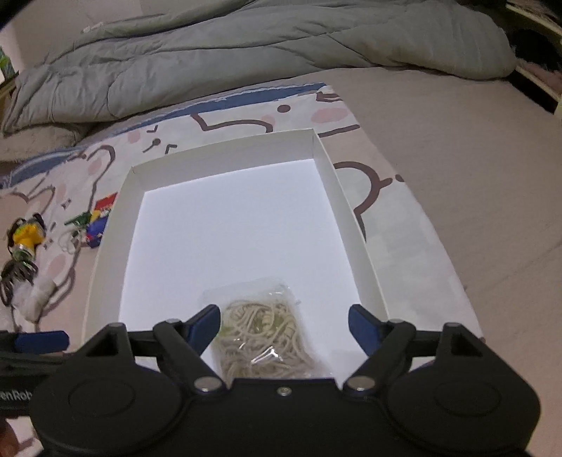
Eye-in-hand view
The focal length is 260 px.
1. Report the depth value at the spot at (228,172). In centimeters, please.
~35.6 cm
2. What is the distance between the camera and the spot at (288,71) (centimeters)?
~56.1 cm
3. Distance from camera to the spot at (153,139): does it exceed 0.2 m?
yes
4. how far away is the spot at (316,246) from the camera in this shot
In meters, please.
~0.276 m
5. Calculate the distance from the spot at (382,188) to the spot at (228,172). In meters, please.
~0.210 m
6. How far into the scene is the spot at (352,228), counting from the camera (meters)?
~0.241 m
